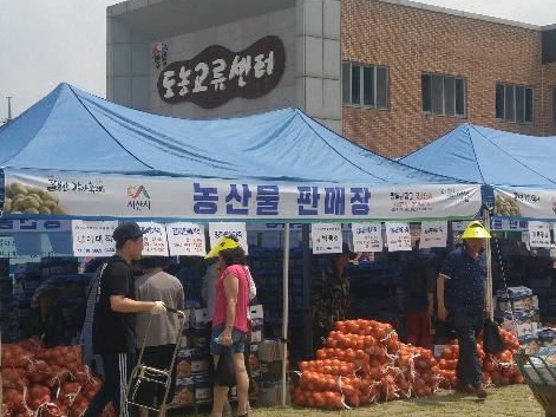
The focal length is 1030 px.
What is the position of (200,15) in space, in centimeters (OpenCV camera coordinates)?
(-261, -645, 3454)

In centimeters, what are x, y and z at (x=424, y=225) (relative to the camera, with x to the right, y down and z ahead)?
(190, 21, 1342)

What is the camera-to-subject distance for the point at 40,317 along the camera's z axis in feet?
39.8

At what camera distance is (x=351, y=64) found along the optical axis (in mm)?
32962

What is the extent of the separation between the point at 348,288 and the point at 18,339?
4729 mm

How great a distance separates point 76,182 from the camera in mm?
9620

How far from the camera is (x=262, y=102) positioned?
32.7 metres

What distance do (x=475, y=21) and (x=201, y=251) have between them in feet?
92.9

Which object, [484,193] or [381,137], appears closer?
[484,193]

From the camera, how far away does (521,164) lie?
1590 centimetres

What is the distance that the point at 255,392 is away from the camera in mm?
11889

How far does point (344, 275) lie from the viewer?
1416 cm

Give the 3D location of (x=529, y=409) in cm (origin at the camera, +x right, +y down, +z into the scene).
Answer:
(280, 223, 1156)

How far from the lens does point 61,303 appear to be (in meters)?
12.0

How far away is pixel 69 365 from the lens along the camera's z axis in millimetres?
10082

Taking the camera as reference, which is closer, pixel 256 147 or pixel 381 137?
pixel 256 147

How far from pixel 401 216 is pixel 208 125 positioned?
2.73 metres

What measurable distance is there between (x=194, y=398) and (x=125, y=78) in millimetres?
27476

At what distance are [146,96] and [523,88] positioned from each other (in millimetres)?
14079

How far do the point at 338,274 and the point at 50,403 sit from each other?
5229 mm

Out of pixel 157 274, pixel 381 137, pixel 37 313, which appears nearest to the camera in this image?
pixel 157 274

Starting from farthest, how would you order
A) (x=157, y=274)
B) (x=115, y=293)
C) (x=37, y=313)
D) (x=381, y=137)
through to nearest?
(x=381, y=137)
(x=37, y=313)
(x=157, y=274)
(x=115, y=293)

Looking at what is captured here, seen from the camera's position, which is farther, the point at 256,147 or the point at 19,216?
the point at 256,147
